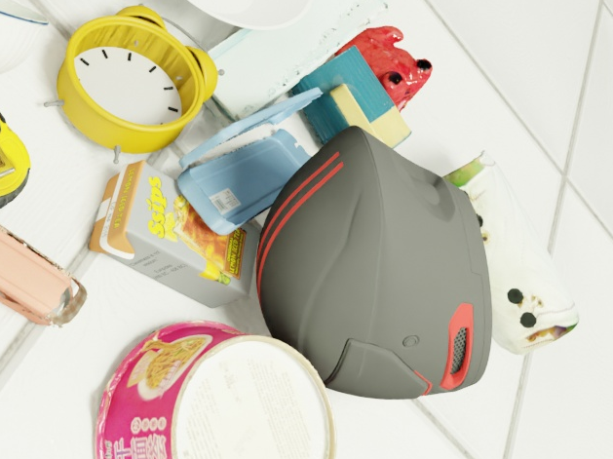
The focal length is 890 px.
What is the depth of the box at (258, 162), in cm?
75.9
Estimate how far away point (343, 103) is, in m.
0.837
